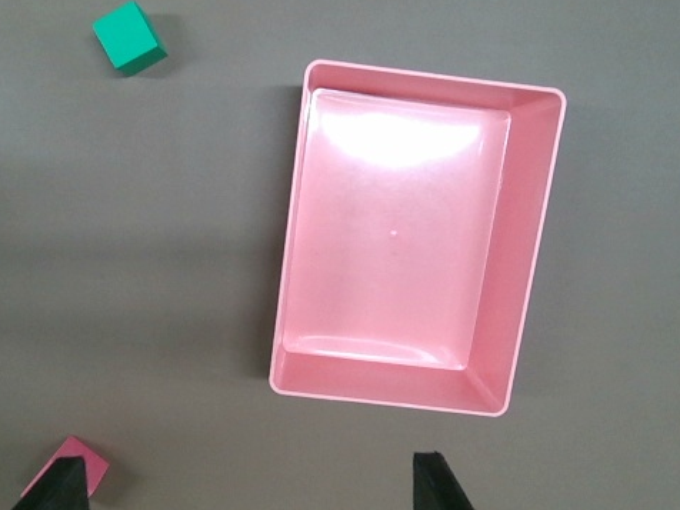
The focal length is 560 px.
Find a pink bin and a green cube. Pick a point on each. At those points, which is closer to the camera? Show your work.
Pink bin: at (422, 172), depth: about 61.6 cm
Green cube: at (133, 47), depth: about 55.3 cm
Depths: 55.3 < 61.6
Closer: green cube
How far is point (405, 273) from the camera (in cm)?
63.9
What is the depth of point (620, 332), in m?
0.648
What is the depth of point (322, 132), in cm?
60.9
